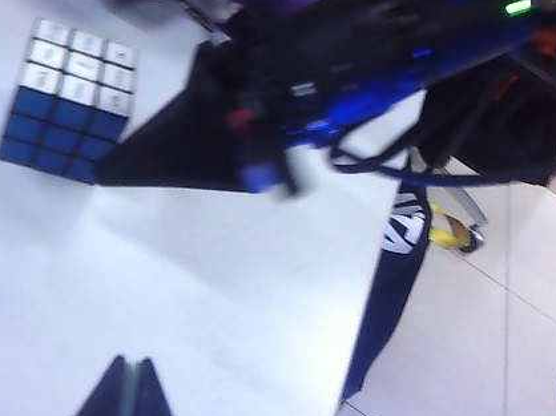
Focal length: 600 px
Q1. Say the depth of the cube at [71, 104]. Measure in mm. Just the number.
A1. 289

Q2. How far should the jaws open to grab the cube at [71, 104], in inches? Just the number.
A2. 2.1

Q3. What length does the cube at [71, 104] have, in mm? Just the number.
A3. 77

